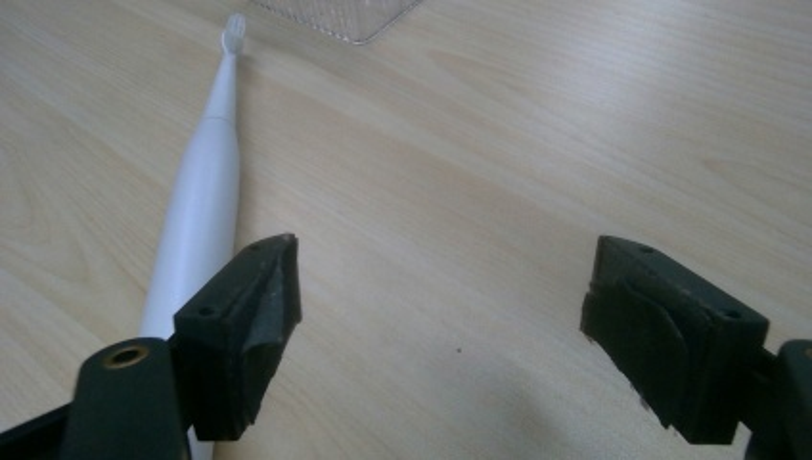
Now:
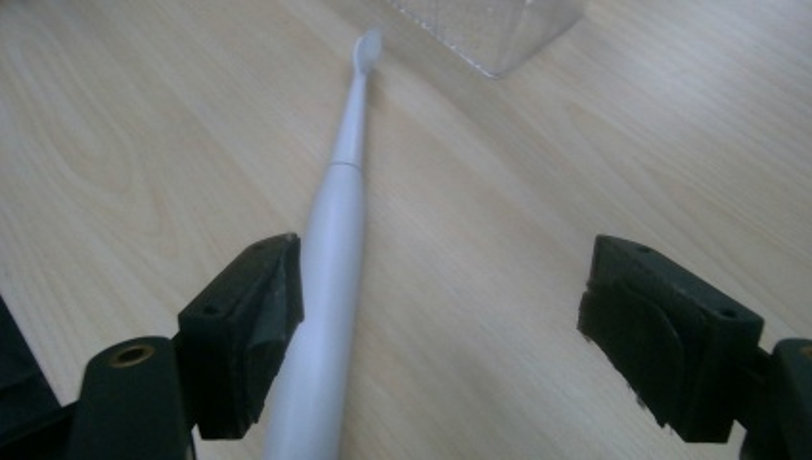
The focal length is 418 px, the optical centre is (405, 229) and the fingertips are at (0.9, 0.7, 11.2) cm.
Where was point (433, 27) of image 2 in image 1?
[301, 18]
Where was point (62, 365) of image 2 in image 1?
out of view
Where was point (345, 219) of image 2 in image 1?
[215, 160]
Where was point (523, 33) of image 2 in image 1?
[381, 6]
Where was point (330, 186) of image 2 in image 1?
[199, 138]
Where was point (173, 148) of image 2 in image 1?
[48, 150]
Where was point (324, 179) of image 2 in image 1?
[195, 135]
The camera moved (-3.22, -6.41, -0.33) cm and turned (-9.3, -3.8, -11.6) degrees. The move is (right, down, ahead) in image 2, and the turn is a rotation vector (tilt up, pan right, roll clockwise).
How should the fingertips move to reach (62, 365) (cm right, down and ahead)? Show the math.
In image 1: out of view, so can't triangulate
Estimated depth ≈ 16.3 cm
Right of the camera = (x − centre x) × depth / focal length = (62 − 405) × 16.3 / 418 = -13.4 cm
Down from the camera = (y − centre y) × depth / focal length = (365 − 229) × 16.3 / 418 = 5.3 cm
From the fingertips = (right, down, depth) − fingertips = (-13.4, 5.3, 16.3) − (0.9, 0.7, 11.2) = (-14.3, 4.6, 5.1) cm
Between the fingers? no
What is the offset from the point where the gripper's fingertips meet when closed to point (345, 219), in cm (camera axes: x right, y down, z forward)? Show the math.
In image 1: (215, 160)
Lens distortion: small
Without the rotation = (215, 160) rotated by (9.3, 3.8, 11.6) degrees = (264, 55)
Disparity in y = 55 − 219 = -164 px
Pixels from centre = 55 − 229 = -174 px
Depth = (focal length × move down − pixels from centre × move ahead) / disparity = (418 × (-6.41) − (-174) × (-0.33)) / (-164) = (-2679.38 − 57.42) / (-164) = -2736.8 / (-164) = 16.7 cm
Right of the camera = (x − centre x) × depth / focal length = (345 − 405) × 16.7 / 418 = -2.4 cm
Down from the camera = (y − centre y) × depth / focal length = (219 − 229) × 16.7 / 418 = -0.4 cm
From the fingertips = (right, down, depth) − fingertips = (-2.4, -0.4, 16.7) − (0.9, 0.7, 11.2) = (-3.3, -1.1, 5.5) cm
Between the fingers? no
